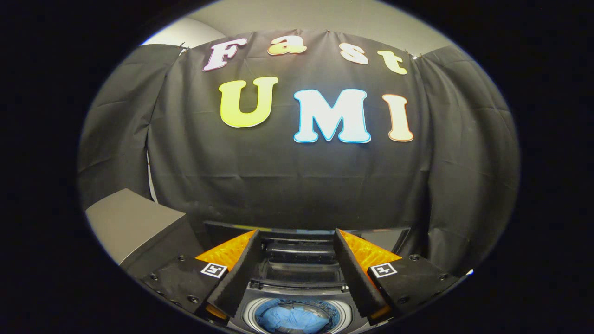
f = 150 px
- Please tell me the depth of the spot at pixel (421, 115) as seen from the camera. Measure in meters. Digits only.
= 0.610
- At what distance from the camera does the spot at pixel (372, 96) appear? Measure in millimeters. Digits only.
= 628
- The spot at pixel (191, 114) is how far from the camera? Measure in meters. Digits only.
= 0.622
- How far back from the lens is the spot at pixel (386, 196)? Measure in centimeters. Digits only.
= 71.8
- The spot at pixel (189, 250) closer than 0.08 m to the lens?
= no
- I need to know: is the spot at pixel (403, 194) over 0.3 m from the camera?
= yes
